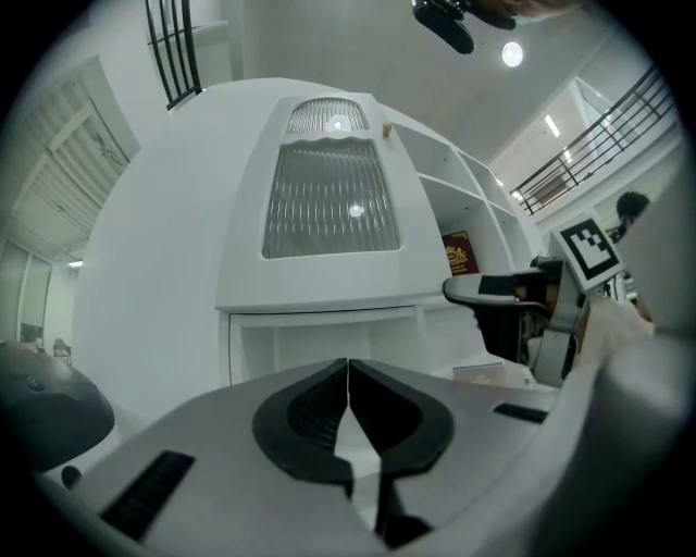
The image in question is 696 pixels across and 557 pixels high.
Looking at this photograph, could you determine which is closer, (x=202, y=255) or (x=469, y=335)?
(x=202, y=255)

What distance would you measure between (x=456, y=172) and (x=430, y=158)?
0.468 ft

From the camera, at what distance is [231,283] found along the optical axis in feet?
0.597

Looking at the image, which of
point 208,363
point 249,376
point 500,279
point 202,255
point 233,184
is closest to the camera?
point 500,279

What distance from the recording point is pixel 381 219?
227 mm

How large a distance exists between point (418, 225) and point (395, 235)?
0.118 feet

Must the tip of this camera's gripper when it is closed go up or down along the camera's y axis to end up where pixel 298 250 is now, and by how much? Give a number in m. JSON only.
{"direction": "up", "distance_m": 0.091}

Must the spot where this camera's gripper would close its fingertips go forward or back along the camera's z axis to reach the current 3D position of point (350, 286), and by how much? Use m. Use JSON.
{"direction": "forward", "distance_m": 0.080}

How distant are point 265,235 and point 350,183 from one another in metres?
0.159

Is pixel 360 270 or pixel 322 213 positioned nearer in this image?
pixel 360 270

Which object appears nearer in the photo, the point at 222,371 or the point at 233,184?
the point at 222,371

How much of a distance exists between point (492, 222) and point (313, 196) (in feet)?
1.875

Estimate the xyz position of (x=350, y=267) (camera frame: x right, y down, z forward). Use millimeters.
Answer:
(4, -13, 197)

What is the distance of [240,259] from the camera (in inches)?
7.62

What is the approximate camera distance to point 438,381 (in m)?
0.071

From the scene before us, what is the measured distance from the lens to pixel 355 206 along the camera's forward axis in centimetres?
23.8

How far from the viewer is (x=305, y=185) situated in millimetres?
250

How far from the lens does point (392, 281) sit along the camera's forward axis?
0.190 meters

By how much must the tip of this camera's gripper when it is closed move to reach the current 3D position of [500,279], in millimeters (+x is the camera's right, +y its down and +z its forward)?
(143, -52, 17)

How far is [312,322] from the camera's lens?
8.13 inches

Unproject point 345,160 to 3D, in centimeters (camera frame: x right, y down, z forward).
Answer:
(-0.3, -21.8, 26.7)

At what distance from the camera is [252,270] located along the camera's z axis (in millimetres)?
192

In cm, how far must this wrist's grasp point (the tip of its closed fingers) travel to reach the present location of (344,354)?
35.4

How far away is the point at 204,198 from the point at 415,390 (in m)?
0.805

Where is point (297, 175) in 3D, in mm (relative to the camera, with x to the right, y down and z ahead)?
(-87, -181, 256)

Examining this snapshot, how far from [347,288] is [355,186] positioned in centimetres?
17.4

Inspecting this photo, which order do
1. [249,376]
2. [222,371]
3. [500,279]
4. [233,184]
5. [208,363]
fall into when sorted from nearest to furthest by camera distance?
[500,279] < [222,371] < [249,376] < [208,363] < [233,184]
